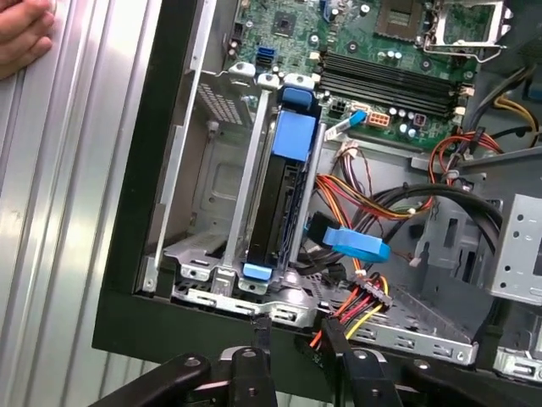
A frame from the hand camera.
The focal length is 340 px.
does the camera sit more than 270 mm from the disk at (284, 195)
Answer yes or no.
no

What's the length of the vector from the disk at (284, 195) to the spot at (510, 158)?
17.6 cm

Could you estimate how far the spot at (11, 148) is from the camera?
35.3 cm

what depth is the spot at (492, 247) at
22.3 cm

